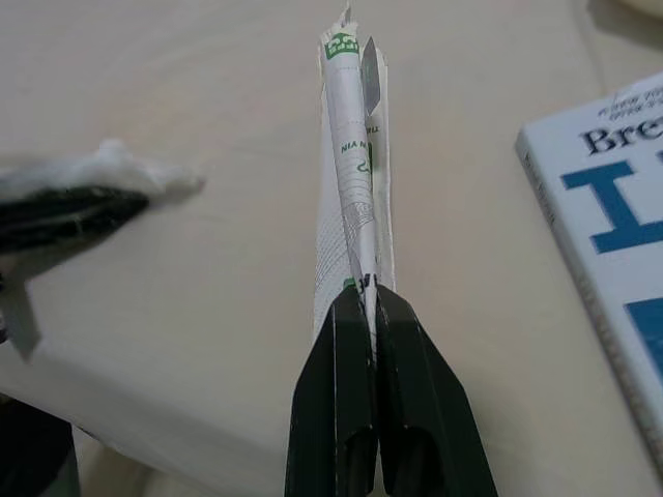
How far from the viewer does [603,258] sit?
0.505 feet

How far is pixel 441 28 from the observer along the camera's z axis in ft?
0.949

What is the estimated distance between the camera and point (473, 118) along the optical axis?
0.749 feet

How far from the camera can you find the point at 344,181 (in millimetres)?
122

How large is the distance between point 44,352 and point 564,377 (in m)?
0.222

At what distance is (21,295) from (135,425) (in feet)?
0.310

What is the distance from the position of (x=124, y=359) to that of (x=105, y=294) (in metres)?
0.038

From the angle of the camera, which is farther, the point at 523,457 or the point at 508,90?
the point at 508,90

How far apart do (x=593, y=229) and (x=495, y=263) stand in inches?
1.49

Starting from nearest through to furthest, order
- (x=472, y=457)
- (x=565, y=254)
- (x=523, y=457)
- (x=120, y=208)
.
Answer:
1. (x=472, y=457)
2. (x=523, y=457)
3. (x=565, y=254)
4. (x=120, y=208)

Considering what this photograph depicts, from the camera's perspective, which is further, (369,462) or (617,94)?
(617,94)

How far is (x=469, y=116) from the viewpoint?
0.755 ft

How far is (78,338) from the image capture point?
0.635ft

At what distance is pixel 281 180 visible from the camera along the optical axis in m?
0.222

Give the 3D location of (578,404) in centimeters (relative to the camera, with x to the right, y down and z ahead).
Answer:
(8.1, 5.3, 13.7)

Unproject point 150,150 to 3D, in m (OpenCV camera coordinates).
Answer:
(-0.111, -0.057, 0.260)

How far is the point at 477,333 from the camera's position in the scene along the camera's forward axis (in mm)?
157

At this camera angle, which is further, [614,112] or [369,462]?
[614,112]

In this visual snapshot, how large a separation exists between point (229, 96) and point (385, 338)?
0.796 ft

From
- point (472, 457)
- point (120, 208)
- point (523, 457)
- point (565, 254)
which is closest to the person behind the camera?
point (472, 457)

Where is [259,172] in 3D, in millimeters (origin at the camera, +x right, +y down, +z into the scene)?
(-39, -38, 229)

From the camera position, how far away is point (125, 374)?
0.179m
